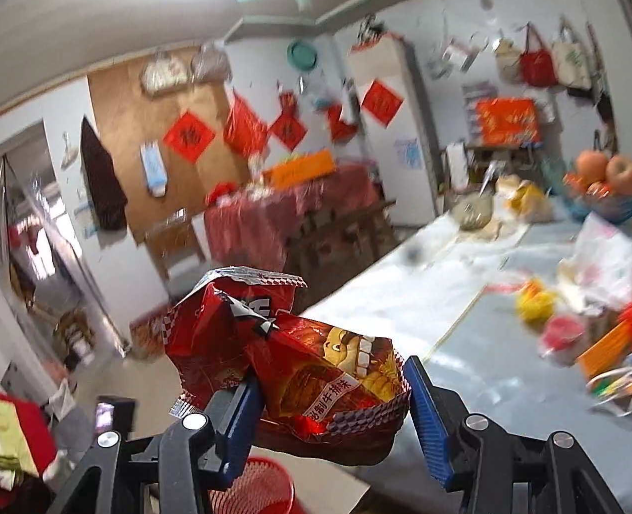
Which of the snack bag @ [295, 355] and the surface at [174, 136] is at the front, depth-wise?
the snack bag @ [295, 355]
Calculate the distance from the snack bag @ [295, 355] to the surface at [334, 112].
3.20 metres
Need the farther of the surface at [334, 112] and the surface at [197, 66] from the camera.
the surface at [334, 112]
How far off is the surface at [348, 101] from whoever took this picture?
2.72 metres
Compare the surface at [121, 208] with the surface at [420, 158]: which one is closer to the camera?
the surface at [121, 208]
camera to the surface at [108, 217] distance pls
1.67 metres
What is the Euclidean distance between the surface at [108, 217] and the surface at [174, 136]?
0.80 metres
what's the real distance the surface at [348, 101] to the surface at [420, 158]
0.94 metres
